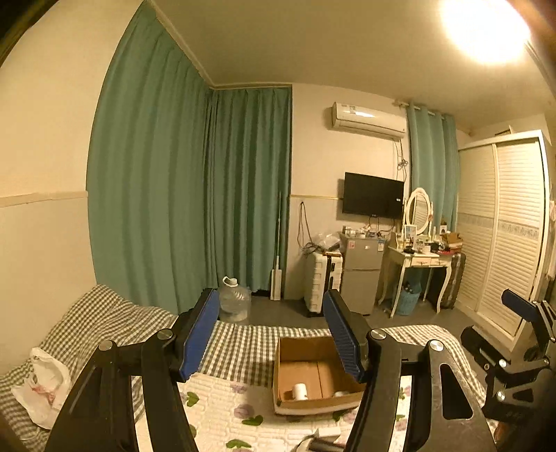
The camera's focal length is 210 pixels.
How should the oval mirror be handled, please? Please hold it by its frame with a gentle, steady grip, as the glass could break.
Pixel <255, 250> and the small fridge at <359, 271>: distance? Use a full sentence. The 3D distance between pixel <255, 250> and the small fridge at <359, 271> comes to 1.10 meters.
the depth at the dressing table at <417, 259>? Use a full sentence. Along the camera's viewing axis, the dressing table at <417, 259> is 1.70 meters out.
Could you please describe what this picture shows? Black robot arms reach over a bed or table covered with checked and floral fabric, in a room with tall green curtains, a television, a dressing table and a white wardrobe.
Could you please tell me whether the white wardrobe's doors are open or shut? They appear shut.
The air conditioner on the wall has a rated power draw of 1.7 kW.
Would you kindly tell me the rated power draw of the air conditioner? The air conditioner's rated power draw is 1.7 kW.
